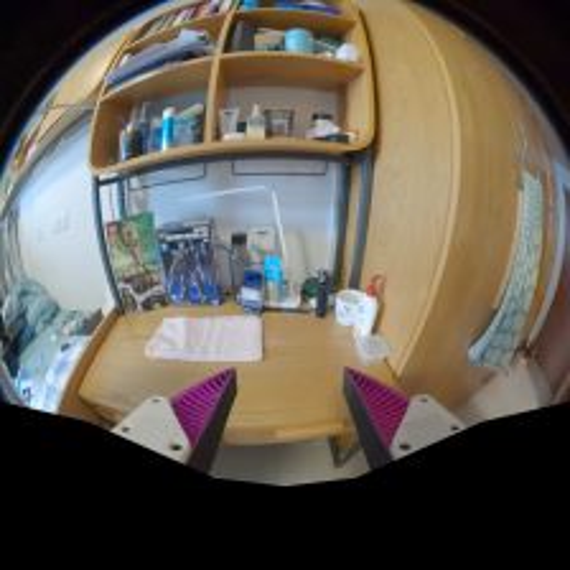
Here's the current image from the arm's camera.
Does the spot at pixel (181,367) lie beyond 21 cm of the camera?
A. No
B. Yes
B. Yes
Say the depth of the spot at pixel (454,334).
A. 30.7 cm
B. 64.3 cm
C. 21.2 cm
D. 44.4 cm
D. 44.4 cm
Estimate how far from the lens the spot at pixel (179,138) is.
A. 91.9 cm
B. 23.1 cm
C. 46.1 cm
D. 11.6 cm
C. 46.1 cm
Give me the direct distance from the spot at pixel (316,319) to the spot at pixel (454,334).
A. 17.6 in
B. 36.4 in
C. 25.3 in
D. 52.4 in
A. 17.6 in
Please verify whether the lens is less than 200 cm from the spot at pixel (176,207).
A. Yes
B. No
A. Yes
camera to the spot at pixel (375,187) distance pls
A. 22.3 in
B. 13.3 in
A. 22.3 in
